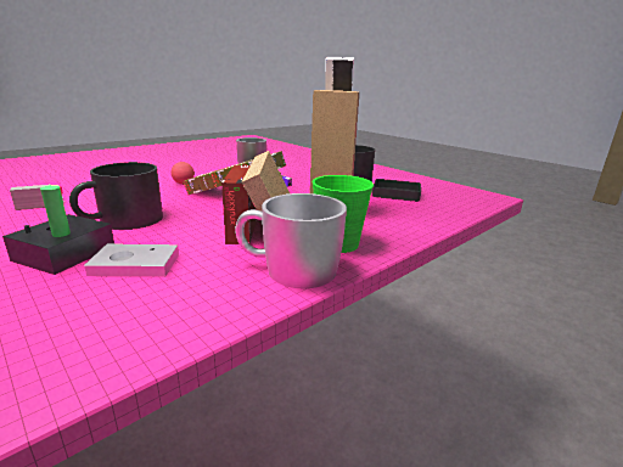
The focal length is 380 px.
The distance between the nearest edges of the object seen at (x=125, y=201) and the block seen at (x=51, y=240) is 0.8 centimeters.
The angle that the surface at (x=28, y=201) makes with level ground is 90°.
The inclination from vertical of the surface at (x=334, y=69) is 13°.
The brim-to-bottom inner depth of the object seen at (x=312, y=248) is 7.6 centimeters.
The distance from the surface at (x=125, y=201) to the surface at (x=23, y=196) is 21.0 centimeters.
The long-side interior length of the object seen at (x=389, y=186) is 8.5 centimeters.
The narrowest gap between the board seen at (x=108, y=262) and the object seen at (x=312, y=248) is 8.2 centimeters.
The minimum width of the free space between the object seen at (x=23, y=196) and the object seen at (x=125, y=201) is 10.9 centimeters.
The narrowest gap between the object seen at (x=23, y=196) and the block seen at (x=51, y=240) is 15.0 centimeters.
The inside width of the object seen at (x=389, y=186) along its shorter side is 6.5 centimeters.
